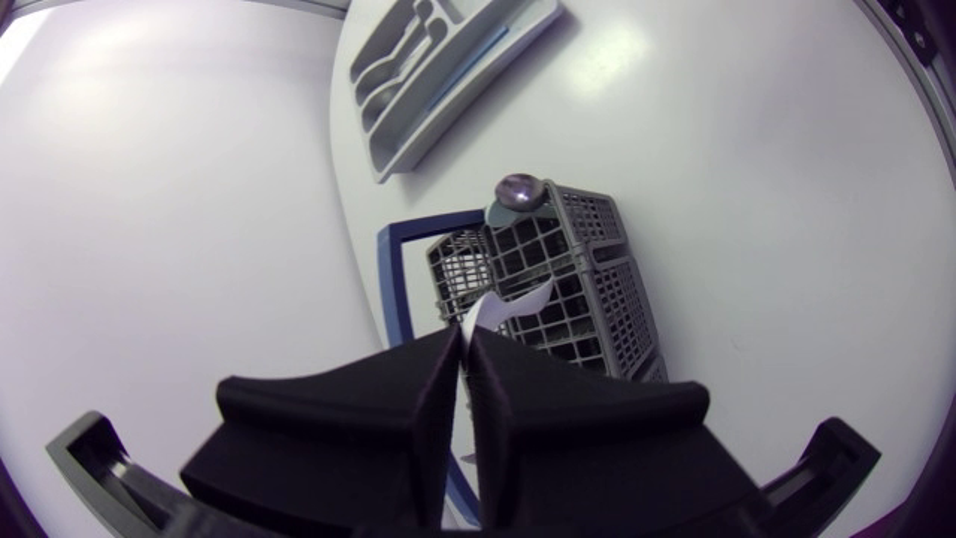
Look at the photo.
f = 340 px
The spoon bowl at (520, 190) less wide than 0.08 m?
yes
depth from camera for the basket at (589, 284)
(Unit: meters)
roughly 0.20 m
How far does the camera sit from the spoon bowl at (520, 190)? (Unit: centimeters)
roughly 22 cm
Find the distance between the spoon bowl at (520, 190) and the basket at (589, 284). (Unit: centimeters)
roughly 8 cm
